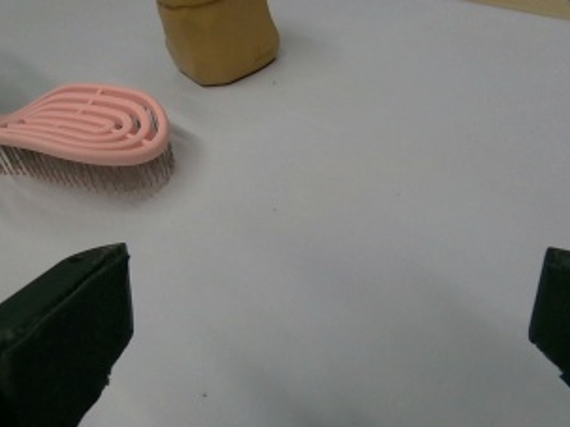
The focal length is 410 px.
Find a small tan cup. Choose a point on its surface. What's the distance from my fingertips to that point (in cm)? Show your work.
Where the fingertips would meet: at (321, 249), depth ~ 11.2 cm
Small tan cup: at (221, 32), depth ~ 27.6 cm
Ahead = object depth - fingertip depth = 27.6 - 11.2 = 16.4 cm
Right of the fingertips ~ -5.5 cm
Down from the fingertips ~ -13.7 cm
Total distance = sqrt(ahead**2 + right**2 + down**2) = sqrt(16.4**2 + (-5.5)**2 + (-13.7)**2) = 22.1 cm
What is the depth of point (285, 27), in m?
0.36
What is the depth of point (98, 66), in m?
0.35
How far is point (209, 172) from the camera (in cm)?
24.2
